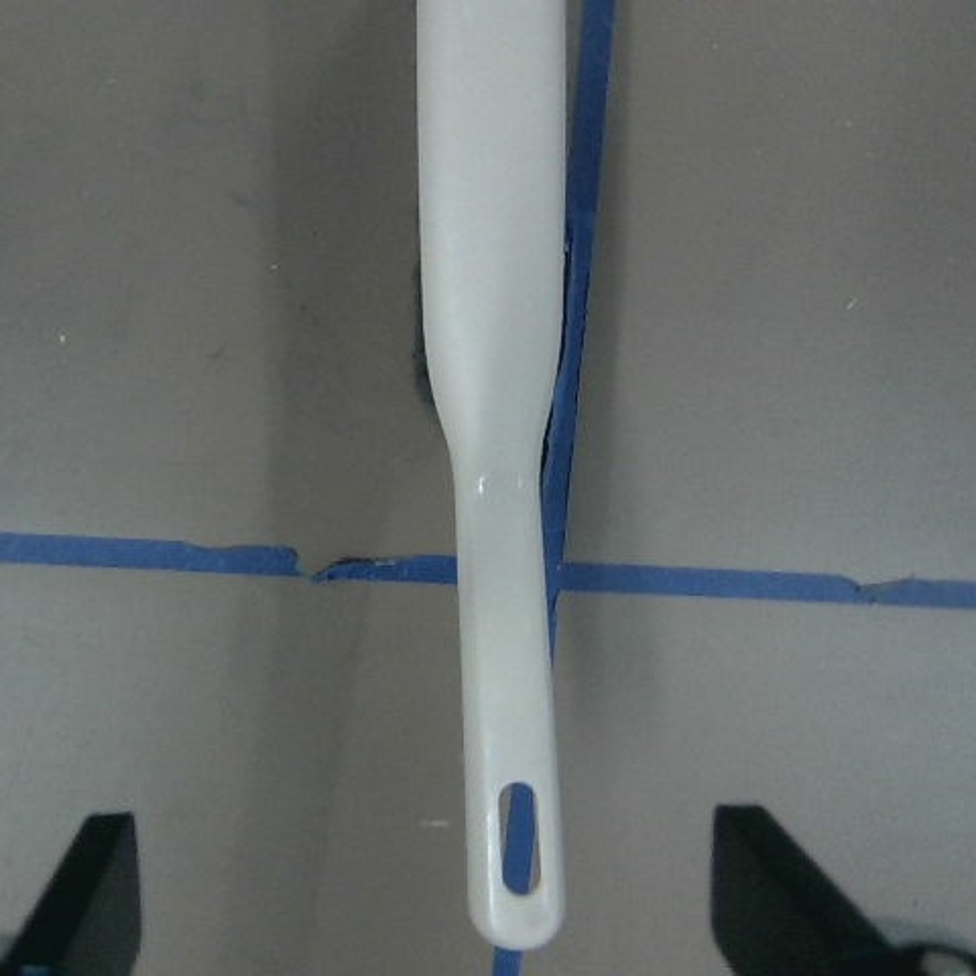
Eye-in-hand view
In the gripper frame, how far must I translate up or down so I'm aligned with the brush handle seen at [493, 55] (cm)?
up: 16.1
Side offset from my fingertips to the brush handle seen at [493, 55] (cm)?
right: 2.4
What's the distance to the brush handle seen at [493, 55] from the camera position (cm)?
24.0
